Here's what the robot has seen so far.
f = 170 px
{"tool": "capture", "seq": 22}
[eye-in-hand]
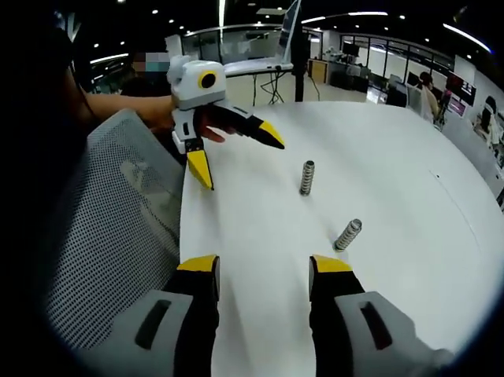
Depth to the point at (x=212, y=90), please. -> approximately 19.3 cm
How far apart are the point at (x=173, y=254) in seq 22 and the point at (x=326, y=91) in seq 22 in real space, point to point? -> approximately 413.1 cm
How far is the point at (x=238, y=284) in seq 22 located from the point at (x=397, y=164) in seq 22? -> approximately 39.8 cm
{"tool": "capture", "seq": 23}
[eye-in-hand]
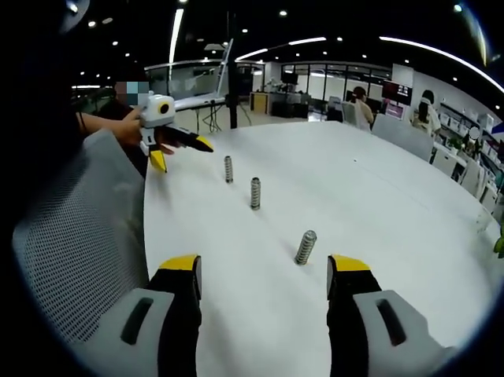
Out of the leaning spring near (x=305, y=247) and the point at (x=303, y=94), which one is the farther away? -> the point at (x=303, y=94)
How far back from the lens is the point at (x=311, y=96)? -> approximately 511.9 cm
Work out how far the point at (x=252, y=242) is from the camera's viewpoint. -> approximately 22.8 cm
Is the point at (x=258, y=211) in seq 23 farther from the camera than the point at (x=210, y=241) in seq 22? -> yes
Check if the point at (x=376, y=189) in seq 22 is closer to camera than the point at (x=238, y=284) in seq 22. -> no
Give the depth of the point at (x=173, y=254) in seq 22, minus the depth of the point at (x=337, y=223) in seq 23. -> -4.1 cm
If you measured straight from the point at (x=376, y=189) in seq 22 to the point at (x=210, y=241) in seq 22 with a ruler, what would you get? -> approximately 28.1 cm
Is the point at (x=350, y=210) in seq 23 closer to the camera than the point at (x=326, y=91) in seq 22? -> yes
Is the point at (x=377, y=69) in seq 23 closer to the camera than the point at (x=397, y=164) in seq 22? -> no
